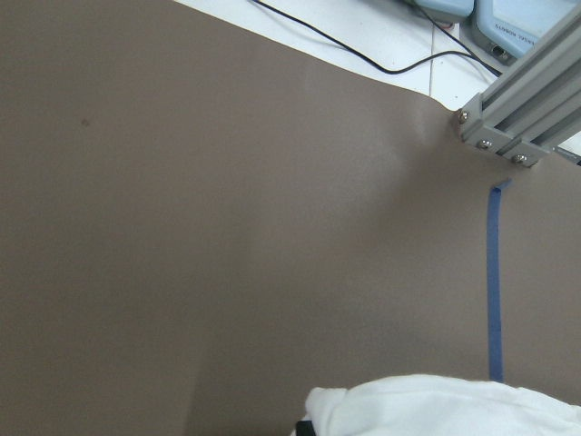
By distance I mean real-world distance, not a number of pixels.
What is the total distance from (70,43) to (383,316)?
0.820ft

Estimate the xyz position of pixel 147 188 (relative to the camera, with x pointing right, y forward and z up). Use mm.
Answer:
(-80, 235, 18)

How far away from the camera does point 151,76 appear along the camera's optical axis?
26.4 cm

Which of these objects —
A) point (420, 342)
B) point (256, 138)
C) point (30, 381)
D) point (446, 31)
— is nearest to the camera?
point (30, 381)

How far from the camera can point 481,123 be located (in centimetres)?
30.4

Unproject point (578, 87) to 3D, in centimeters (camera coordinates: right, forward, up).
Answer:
(17.9, 26.1, 8.2)

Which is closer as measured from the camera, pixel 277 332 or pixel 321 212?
pixel 277 332

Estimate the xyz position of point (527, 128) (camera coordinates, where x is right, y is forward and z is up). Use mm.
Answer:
(169, 301, 66)

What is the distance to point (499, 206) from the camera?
1.027 feet

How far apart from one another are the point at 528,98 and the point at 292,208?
0.173 m

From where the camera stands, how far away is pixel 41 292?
7.82 inches

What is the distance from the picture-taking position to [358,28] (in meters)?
0.506

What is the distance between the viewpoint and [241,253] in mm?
237

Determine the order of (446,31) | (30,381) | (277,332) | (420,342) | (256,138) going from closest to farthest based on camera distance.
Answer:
(30,381), (277,332), (420,342), (256,138), (446,31)

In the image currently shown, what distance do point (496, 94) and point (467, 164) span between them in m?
0.053

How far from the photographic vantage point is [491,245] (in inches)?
11.64

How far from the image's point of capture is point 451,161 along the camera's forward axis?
0.315 m

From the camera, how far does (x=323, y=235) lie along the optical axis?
0.845ft

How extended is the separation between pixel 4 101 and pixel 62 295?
115 millimetres

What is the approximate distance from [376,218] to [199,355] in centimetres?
13.8

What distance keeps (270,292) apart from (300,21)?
357 millimetres

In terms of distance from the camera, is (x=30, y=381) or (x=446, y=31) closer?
(x=30, y=381)
